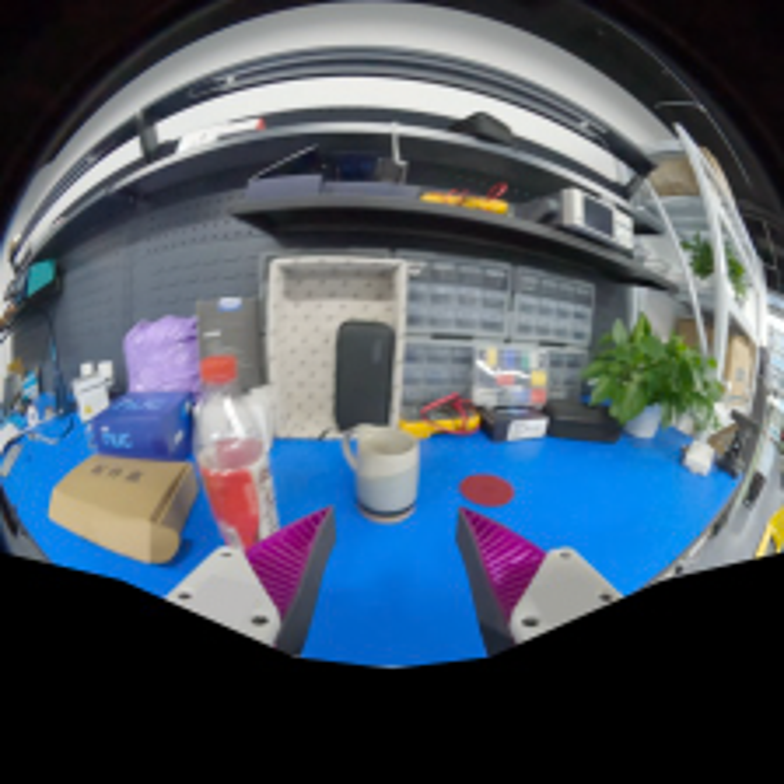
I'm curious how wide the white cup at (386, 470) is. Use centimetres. 7.8 cm.
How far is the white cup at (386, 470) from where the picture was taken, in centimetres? 35.4 cm.
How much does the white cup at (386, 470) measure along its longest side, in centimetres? 11.8 cm.
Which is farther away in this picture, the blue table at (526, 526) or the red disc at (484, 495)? The red disc.
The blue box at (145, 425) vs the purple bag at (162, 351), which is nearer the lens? The blue box.
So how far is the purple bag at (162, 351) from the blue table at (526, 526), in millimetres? 743 mm.
